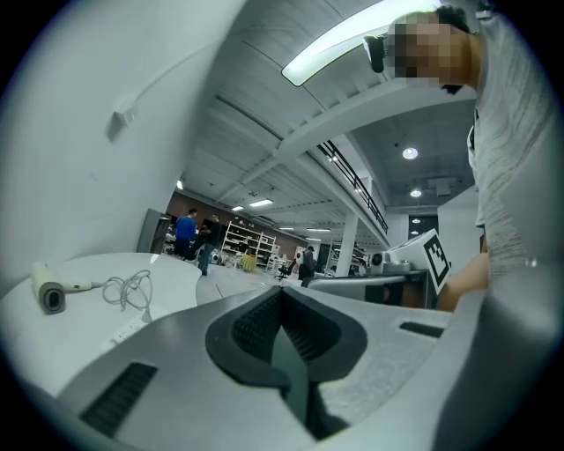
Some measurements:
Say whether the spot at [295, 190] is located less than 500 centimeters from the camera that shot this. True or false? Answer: true
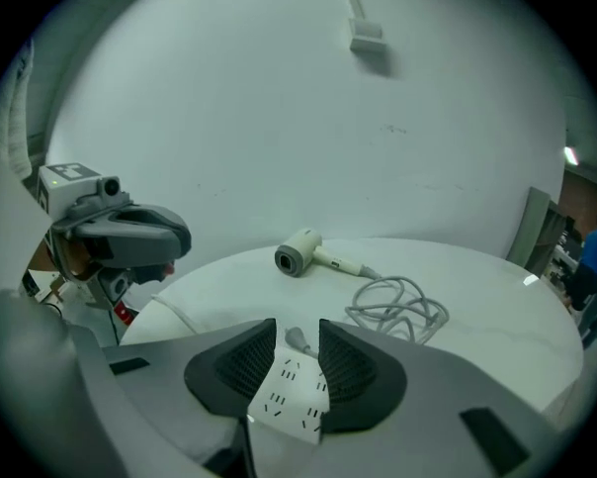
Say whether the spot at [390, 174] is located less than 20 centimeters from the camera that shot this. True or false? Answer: false
